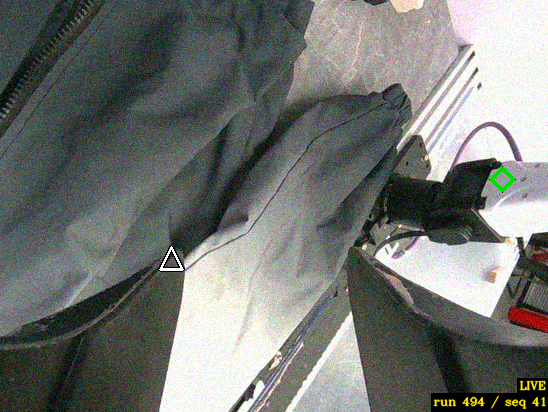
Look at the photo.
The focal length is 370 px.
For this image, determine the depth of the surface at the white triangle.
Approx. 12.7 centimetres
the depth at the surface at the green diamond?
Approx. 37.1 centimetres
